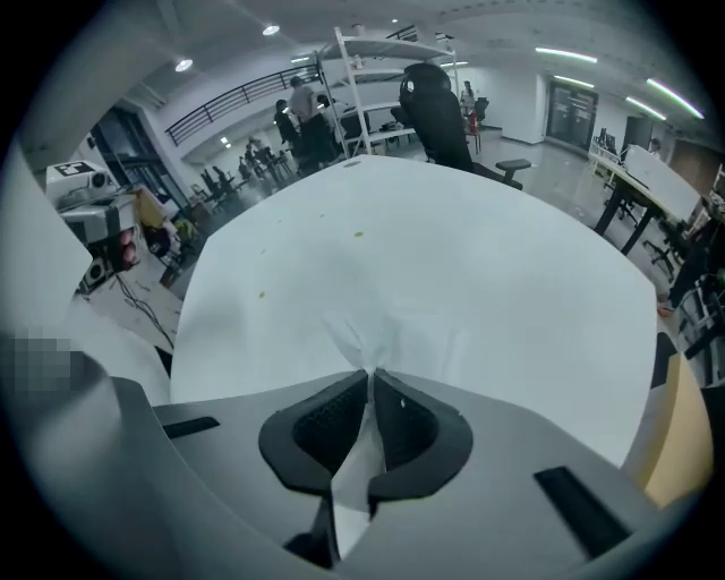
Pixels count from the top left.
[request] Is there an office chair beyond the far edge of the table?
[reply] Yes, there is an office chair behind the table.
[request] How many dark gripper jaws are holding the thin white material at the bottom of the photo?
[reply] Two jaws
[request] Which has the larger distance to the camera, point column 373, row 424 or point column 489, row 223?
[reply] Comparing point column 489, row 223 and point column 373, row 424, the more distant object is point column 489, row 223.
[request] is the camera less than 10 centimetres away from point column 325, row 241
Yes or no?
[reply] No
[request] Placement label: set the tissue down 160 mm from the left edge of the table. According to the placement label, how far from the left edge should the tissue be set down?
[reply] 160 mm
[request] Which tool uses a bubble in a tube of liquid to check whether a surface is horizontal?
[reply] A spirit level
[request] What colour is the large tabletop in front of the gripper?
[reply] The tabletop is white.
